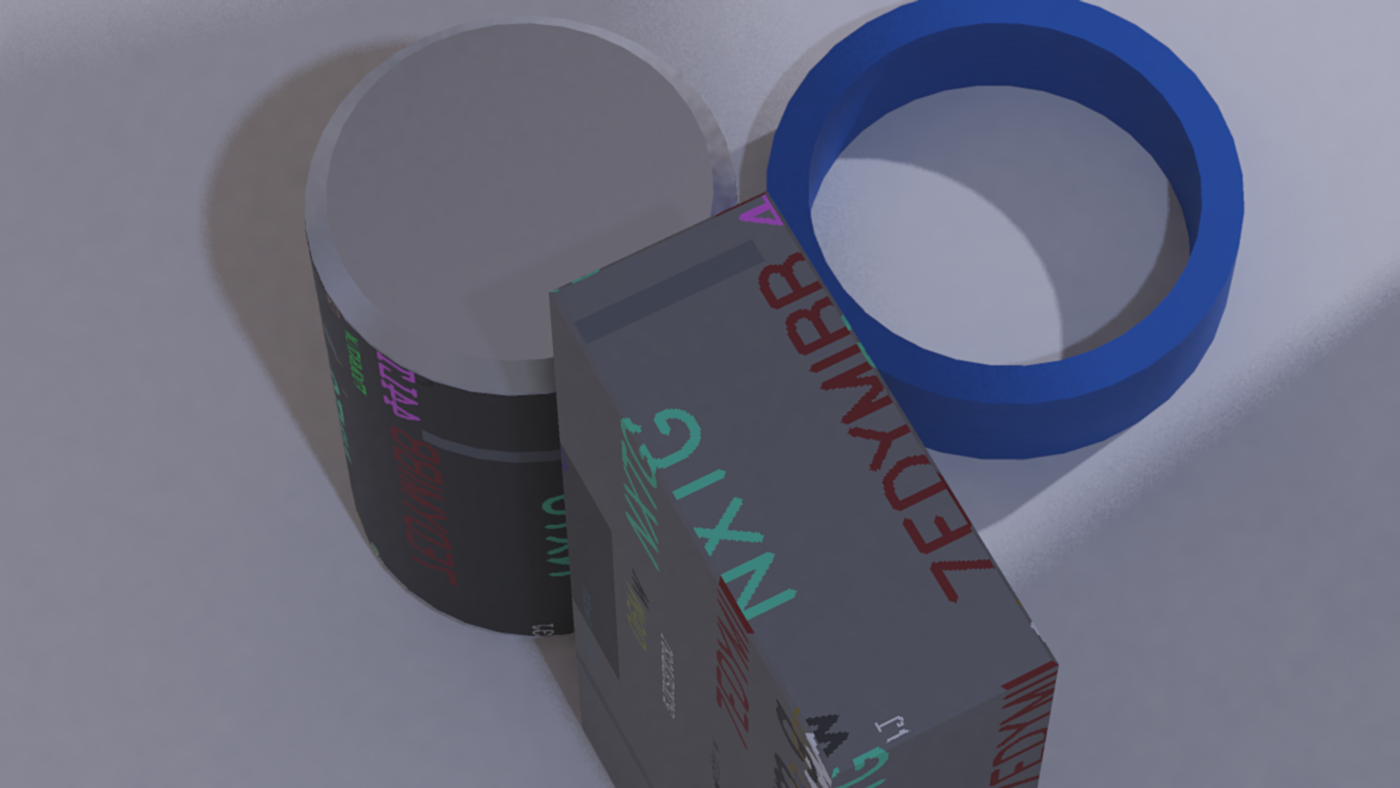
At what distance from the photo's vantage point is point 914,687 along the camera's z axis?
62.3 centimetres

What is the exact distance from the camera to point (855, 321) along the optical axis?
0.820m

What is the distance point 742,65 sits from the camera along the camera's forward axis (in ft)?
2.866

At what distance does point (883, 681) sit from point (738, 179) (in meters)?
0.253

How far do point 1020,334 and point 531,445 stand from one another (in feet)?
0.465

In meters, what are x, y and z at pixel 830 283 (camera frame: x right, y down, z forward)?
(0.025, -0.021, 0.823)

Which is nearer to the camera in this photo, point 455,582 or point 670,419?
point 670,419

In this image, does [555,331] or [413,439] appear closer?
[555,331]

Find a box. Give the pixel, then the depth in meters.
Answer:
(772, 540), 0.634 meters

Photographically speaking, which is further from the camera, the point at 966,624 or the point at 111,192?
the point at 111,192

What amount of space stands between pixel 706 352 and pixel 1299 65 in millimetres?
262

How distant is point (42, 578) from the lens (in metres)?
0.823

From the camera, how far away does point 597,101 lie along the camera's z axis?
742mm

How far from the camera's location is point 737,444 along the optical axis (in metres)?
0.641

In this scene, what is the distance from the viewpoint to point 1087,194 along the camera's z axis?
859 millimetres

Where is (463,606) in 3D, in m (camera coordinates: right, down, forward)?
(-0.044, 0.040, 0.806)

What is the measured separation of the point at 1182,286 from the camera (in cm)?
82.3

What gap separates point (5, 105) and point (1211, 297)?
24.6 cm
